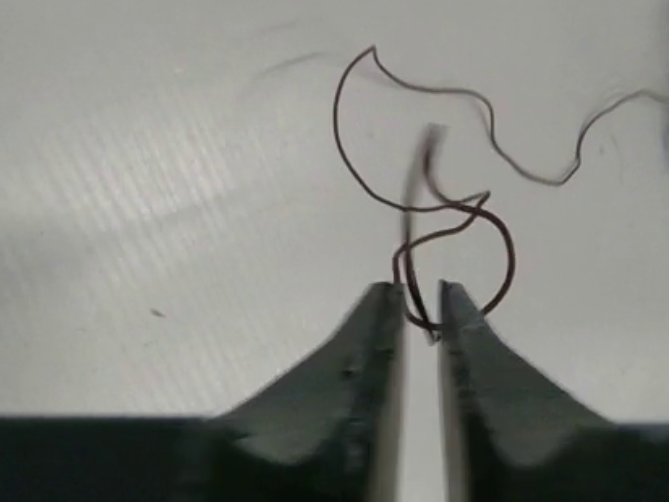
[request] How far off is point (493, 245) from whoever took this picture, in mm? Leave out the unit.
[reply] 410
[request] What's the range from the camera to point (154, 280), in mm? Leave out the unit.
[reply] 310
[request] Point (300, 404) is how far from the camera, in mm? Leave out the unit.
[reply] 82
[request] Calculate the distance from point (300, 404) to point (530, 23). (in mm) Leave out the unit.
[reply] 388
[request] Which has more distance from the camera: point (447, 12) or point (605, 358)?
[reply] point (605, 358)
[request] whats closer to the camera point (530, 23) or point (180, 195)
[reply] point (180, 195)
